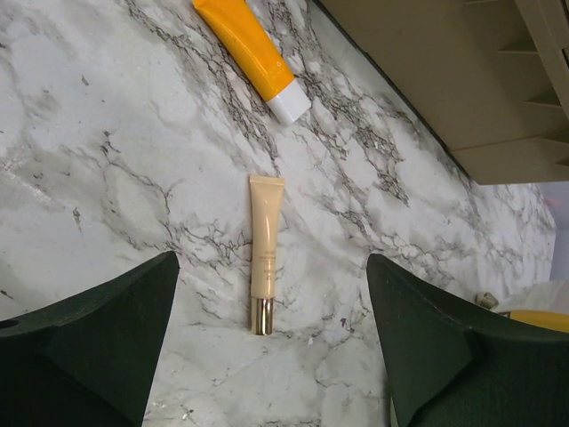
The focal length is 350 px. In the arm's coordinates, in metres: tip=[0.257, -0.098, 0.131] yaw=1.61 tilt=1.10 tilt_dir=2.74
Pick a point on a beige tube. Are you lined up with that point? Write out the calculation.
Beige tube: at (268, 189)
Going straight down, the gripper lands at: (166, 254)
Error right in the picture ≈ 0.077 m
Error up in the picture ≈ 0.051 m
Picture right, in the arm's axes = (cos(yaw), sin(yaw)) = (cos(1.61), sin(1.61)) = (-0.039, 0.999)
Picture up, in the arm's axes = (-sin(yaw), cos(yaw)) = (-0.999, -0.039)
Move = error right * picture right + error up * picture up = 0.077 * (-0.039, 0.999) + 0.051 * (-0.999, -0.039) = (-0.054, 0.075) m
Target = tip + move = (0.257, -0.098) + (-0.054, 0.075) = (0.203, -0.023) m
Length of the move = sqrt((-0.054)^2 + 0.075^2) = 0.092 m
Lined up (within 0.02 m)? 0.092 >= 0.02, so no
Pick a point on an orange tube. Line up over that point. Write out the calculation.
Orange tube: at (229, 18)
Going straight down, the gripper lands at: (166, 254)
Error right in the picture ≈ 0.037 m
Error up in the picture ≈ 0.178 m
Picture right, in the arm's axes = (cos(yaw), sin(yaw)) = (cos(1.61), sin(1.61)) = (-0.039, 0.999)
Picture up, in the arm's axes = (-sin(yaw), cos(yaw)) = (-0.999, -0.039)
Move = error right * picture right + error up * picture up = 0.037 * (-0.039, 0.999) + 0.178 * (-0.999, -0.039) = (-0.179, 0.030) m
Target = tip + move = (0.257, -0.098) + (-0.179, 0.030) = (0.078, -0.068) m
Length of the move = sqrt((-0.179)^2 + 0.030^2) = 0.181 m
Lined up before the move (within 0.02 m)? 0.181 >= 0.02, so no
